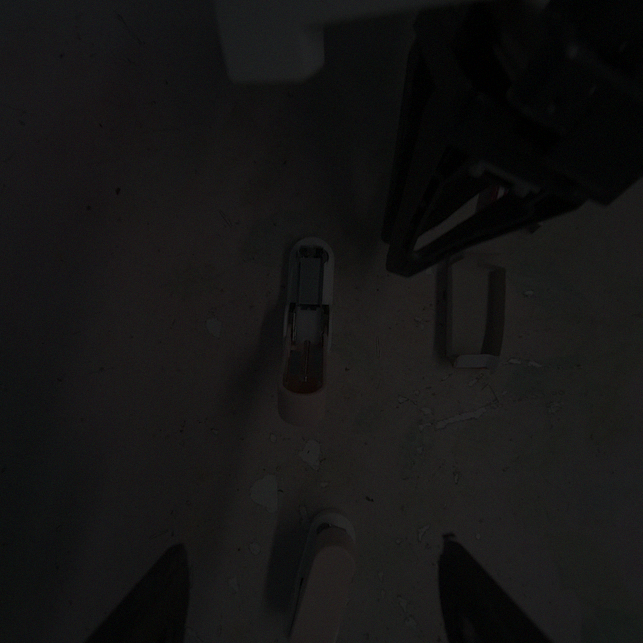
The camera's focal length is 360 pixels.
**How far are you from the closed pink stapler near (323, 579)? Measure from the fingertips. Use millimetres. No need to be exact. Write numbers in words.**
one hundred seven millimetres

